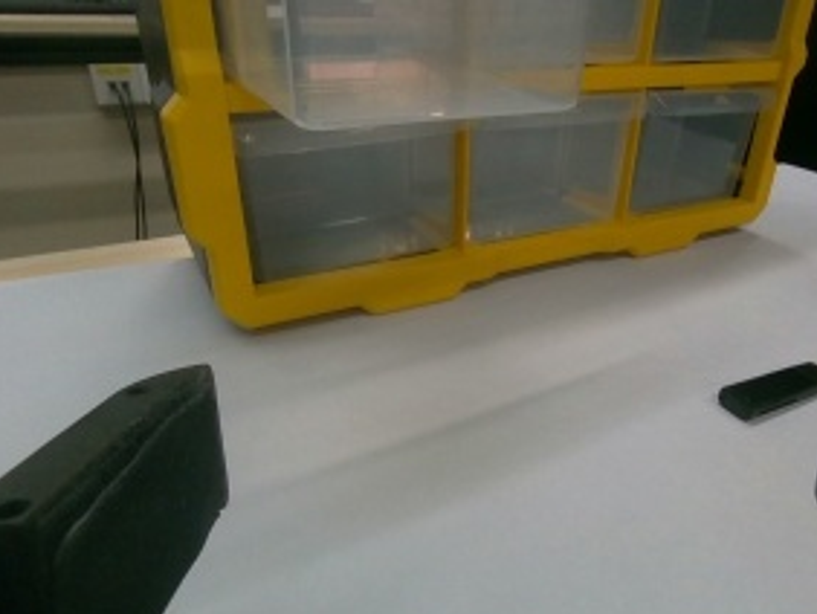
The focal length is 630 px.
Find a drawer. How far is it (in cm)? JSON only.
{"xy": [407, 59], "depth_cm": 20.9}
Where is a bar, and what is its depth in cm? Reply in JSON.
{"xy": [780, 392], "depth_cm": 28.4}
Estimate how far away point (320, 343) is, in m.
0.316
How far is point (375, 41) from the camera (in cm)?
20.2
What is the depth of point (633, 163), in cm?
39.5
